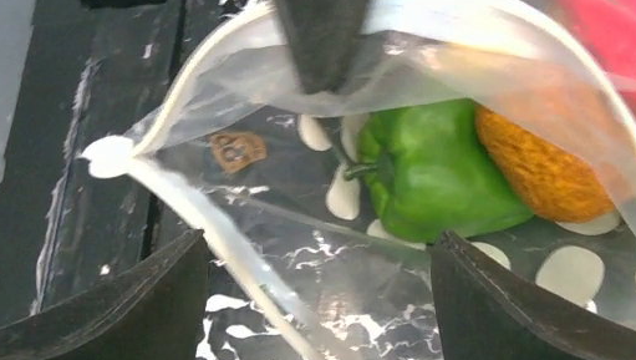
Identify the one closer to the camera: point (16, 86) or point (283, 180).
Point (283, 180) is the nearer one.
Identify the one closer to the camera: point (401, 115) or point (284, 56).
Point (284, 56) is the nearer one.
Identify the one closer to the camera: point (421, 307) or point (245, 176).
Point (421, 307) is the nearer one.
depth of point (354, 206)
Depth: 30.0 centimeters.
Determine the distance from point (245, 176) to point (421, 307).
Estimated: 12.6 centimeters.
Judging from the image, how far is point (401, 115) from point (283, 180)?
Looks like 11.1 centimeters.
